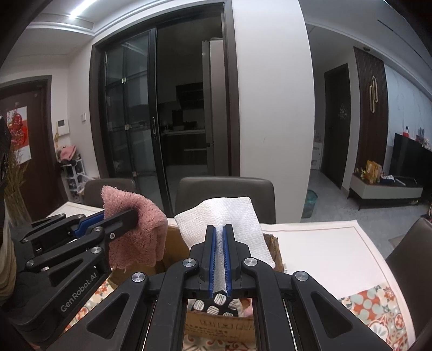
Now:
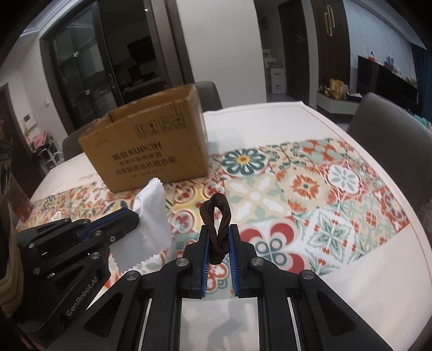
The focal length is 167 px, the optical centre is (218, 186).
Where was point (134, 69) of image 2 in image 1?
[178, 113]
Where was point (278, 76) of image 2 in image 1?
[315, 151]
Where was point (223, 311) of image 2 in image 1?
out of view
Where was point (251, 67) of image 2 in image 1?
[300, 150]
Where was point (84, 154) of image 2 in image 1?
hidden
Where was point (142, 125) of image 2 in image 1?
[211, 321]
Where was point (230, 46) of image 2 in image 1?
[284, 122]
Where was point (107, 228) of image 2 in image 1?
on the gripper
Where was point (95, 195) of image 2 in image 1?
hidden
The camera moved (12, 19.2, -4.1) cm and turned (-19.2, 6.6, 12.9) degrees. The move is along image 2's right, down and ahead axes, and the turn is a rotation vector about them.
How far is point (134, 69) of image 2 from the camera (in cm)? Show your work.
In image 1: (178, 113)
Lens distortion: too large to triangulate
Depth by eye ≈ 260.0 cm
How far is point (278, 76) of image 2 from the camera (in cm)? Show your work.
In image 1: (315, 151)
Lens distortion: too large to triangulate
Depth by eye ≈ 273.3 cm
